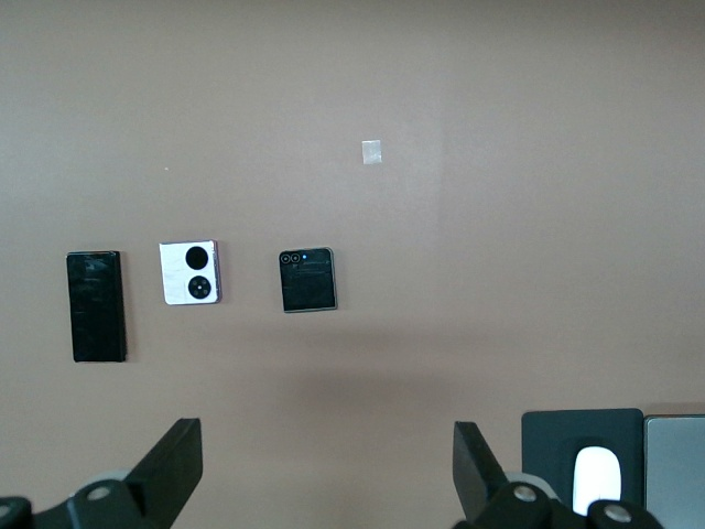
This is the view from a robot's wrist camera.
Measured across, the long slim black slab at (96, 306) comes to 7.6 cm.
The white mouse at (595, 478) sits 56.9 cm from the camera.
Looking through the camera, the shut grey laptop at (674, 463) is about 56.7 cm away.
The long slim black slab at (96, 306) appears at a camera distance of 59.4 cm.
